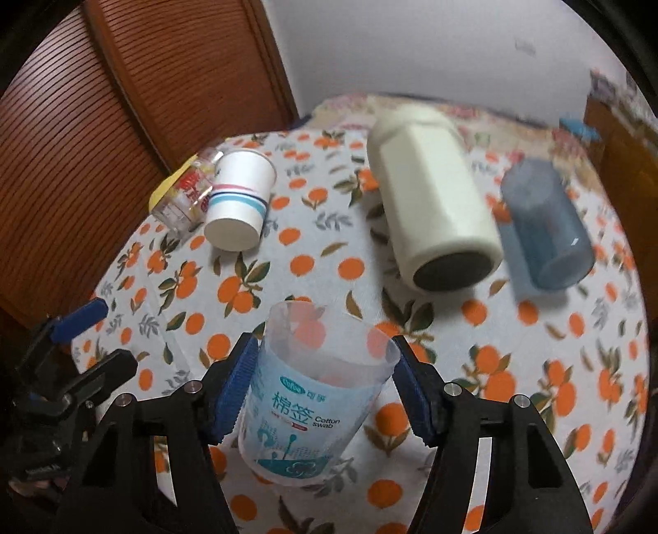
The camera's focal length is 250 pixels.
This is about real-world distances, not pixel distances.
Distance (pixel (250, 140), pixel (341, 182)): 24 cm
spatial distance pixel (450, 371) to pixel (264, 203): 21 cm
viewer distance to pixel (450, 109): 91 cm
